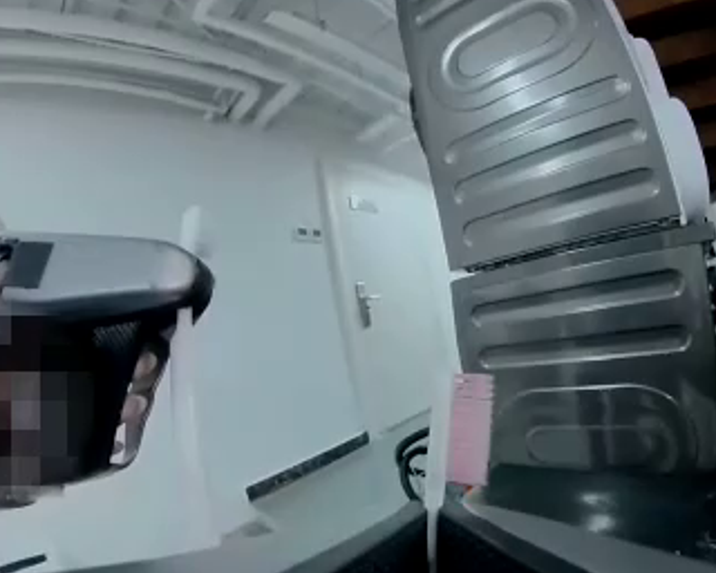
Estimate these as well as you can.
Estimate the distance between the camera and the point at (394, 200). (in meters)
2.93 meters
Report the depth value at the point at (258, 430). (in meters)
1.80 meters
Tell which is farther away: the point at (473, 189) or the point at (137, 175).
The point at (137, 175)
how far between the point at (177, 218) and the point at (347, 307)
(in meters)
1.20 meters
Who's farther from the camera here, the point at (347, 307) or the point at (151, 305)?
The point at (347, 307)
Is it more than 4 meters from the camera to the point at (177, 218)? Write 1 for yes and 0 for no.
0
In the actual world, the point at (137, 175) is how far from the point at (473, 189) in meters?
1.78 meters
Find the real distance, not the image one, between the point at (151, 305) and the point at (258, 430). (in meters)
1.91 meters
